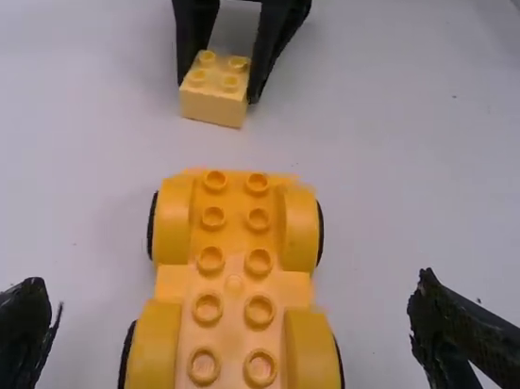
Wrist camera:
**Question:** For alignment with the yellow block located at (214, 85), how should the TCP move sideways and vertically in the tool frame?
[A] 6 mm left; 29 mm down [B] 6 mm left; 29 mm up
**Answer:** [B]

**Question:** How much more forward travel do the fingers need to be level with the yellow block located at (214, 85)?
[A] 111 mm [B] 213 mm [C] 409 mm [D] 785 mm
**Answer:** [A]

